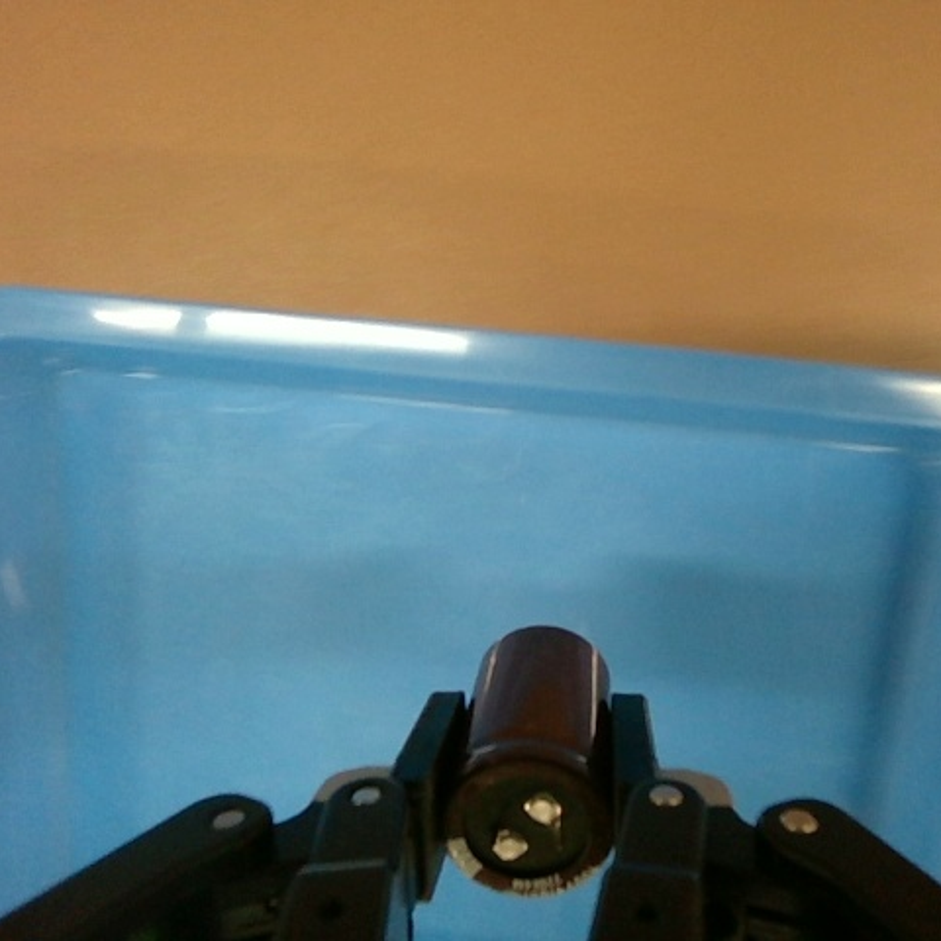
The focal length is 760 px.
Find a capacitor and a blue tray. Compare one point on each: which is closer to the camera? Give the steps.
Capacitor: at (530, 755), depth: about 12.3 cm
Blue tray: at (344, 589), depth: about 25.3 cm
Depths: 12.3 < 25.3
Answer: capacitor
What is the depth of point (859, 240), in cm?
23.0
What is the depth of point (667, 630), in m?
0.253
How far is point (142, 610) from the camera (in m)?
0.255
